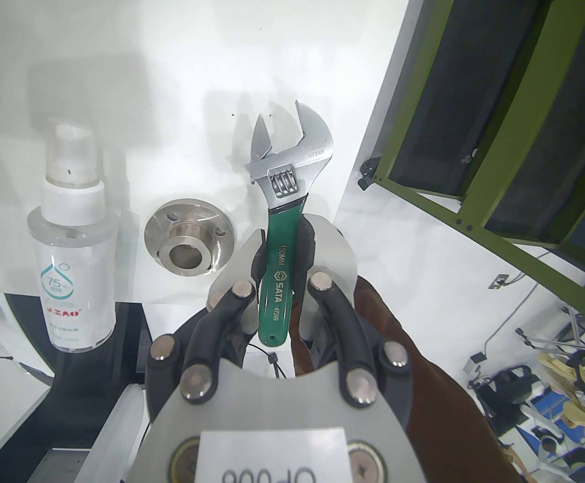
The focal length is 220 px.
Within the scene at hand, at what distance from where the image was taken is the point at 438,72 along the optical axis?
54.4 cm

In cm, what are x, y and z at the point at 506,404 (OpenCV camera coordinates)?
(216.2, 166.6, 182.8)

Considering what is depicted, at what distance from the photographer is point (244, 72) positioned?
0.528 feet

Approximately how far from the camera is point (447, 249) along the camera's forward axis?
1.10m

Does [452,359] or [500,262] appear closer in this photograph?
[500,262]

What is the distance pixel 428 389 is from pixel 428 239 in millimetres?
783

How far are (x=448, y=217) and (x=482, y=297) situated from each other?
1.45 meters

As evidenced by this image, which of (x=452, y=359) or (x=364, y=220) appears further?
(x=452, y=359)

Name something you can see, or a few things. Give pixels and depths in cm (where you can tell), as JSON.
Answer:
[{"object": "green-handled adjustable wrench", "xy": [288, 170]}, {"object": "green-framed dark cabinet", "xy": [480, 115], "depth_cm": 63.8}, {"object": "metal flange", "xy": [190, 238]}, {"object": "clear spray bottle", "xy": [73, 256]}]

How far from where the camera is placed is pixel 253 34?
152 millimetres

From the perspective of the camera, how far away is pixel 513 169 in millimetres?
344

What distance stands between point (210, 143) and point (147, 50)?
0.240 ft

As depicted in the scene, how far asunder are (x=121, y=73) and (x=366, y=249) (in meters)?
0.99

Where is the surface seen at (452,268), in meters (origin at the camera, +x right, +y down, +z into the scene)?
(0.945, 0.202, 1.179)

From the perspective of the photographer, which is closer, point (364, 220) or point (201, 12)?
point (201, 12)

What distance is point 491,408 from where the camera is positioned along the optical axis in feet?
6.13

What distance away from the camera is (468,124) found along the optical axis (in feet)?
2.11

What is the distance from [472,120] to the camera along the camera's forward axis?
2.096ft
